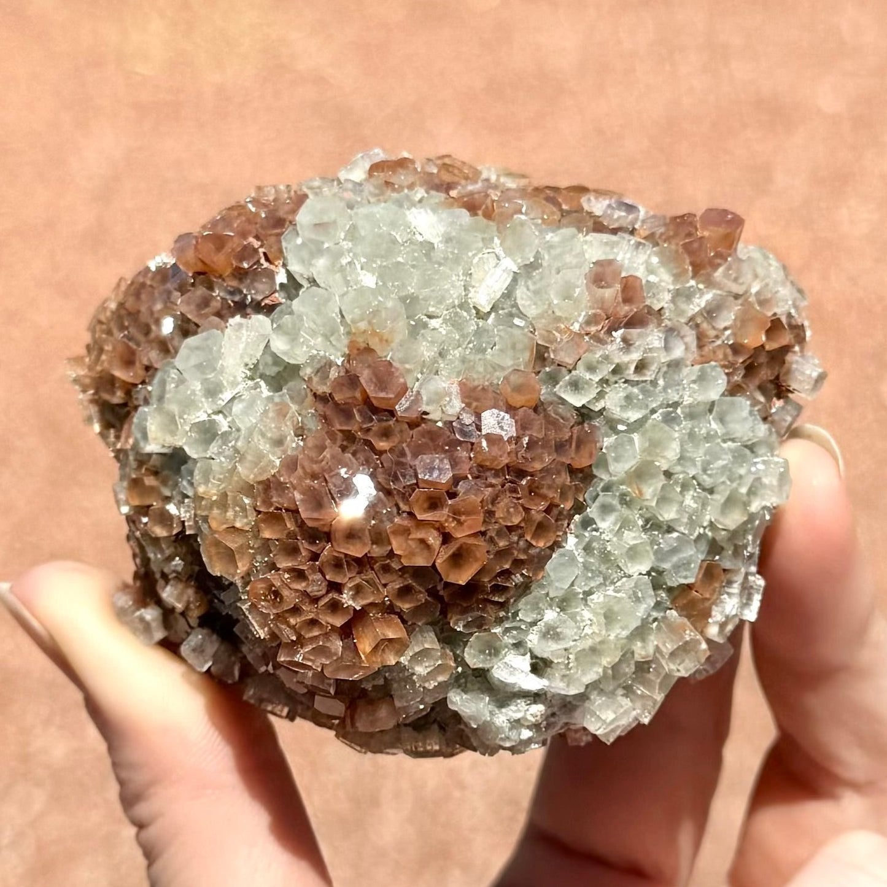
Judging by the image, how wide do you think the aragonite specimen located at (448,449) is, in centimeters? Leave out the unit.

6.8

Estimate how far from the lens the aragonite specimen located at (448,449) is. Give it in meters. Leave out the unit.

0.148

